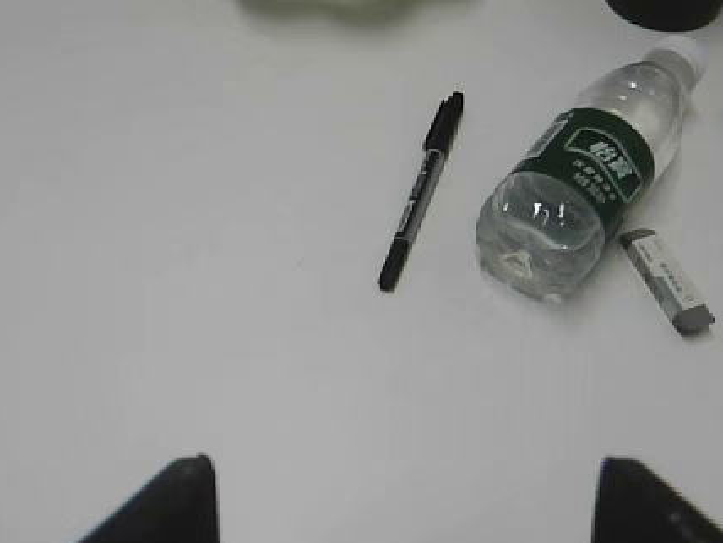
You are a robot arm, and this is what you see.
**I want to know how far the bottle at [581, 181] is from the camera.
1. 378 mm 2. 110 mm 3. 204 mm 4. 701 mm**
1. 378 mm

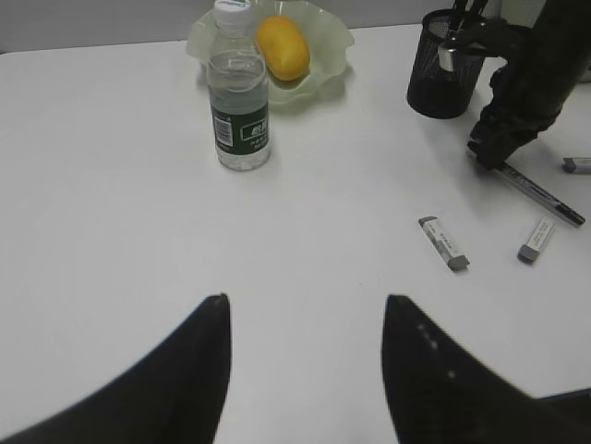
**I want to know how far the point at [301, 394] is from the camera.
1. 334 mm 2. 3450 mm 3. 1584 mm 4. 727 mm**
1. 334 mm

